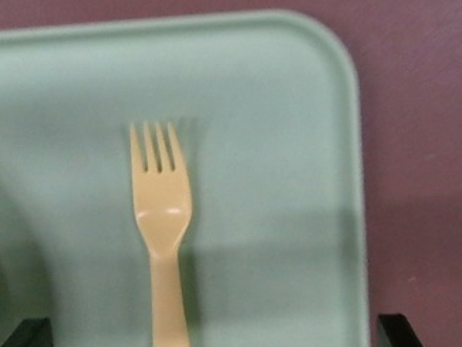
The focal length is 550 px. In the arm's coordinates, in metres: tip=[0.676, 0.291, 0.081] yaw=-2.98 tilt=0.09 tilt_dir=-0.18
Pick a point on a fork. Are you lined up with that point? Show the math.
Fork: at (161, 192)
Where the gripper would land: (240, 246)
Offset right in the picture ≈ -0.033 m
Offset up in the picture ≈ 0.025 m
Picture right, in the arm's axes = (cos(yaw), sin(yaw)) = (cos(-2.98), sin(-2.98)) = (-0.987, -0.161)
Picture up, in the arm's axes = (-sin(yaw), cos(yaw)) = (0.161, -0.987)
Move = offset right × picture right + offset up × picture up = -0.033 × (-0.987, -0.161) + 0.025 × (0.161, -0.987) = (0.037, -0.019) m
New position = tip + move = (0.676, 0.291) + (0.037, -0.019) = (0.713, 0.272) m
Distance to move = √(0.037² + (-0.019)²) = 0.042 m
Lined up (within 0.02 m)? 0.042 ≥ 0.02, so no
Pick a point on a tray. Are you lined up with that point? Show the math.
Tray: at (7, 121)
Where the gripper would land: (240, 246)
Offset right in the picture ≈ -0.101 m
Offset up in the picture ≈ 0.055 m
Picture right, in the arm's axes = (cos(yaw), sin(yaw)) = (cos(-2.98), sin(-2.98)) = (-0.987, -0.161)
Picture up, in the arm's axes = (-sin(yaw), cos(yaw)) = (0.161, -0.987)
Move = offset right × picture right + offset up × picture up = -0.101 × (-0.987, -0.161) + 0.055 × (0.161, -0.987) = (0.109, -0.038) m
New position = tip + move = (0.676, 0.291) + (0.109, -0.038) = (0.785, 0.253) m
Distance to move = √(0.109² + (-0.038)²) = 0.115 m
Lined up (within 0.02 m)? 0.115 ≥ 0.02, so no
